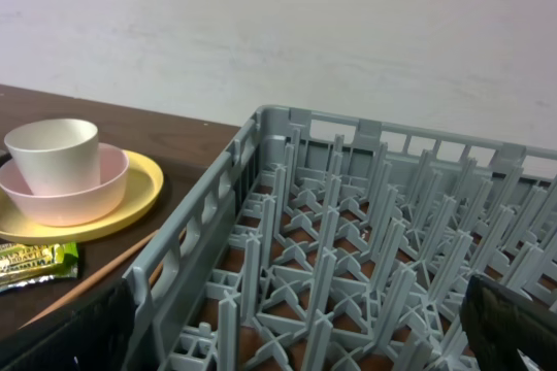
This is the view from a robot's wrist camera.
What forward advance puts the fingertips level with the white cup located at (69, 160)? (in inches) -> About 8.5 in along the axis.
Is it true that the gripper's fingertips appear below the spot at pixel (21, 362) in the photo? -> No.
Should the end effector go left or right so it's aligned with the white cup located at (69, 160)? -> Left, no doubt.
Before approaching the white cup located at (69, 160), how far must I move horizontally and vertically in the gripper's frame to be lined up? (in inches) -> It's 8.2 in left and 1.4 in down.
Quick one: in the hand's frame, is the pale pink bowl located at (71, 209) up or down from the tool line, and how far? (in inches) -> Move the gripper 3.4 in down.
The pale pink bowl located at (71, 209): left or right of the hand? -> left
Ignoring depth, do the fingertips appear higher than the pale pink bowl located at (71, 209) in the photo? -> No.
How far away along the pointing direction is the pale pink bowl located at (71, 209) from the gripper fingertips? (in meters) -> Approximately 0.211 m.
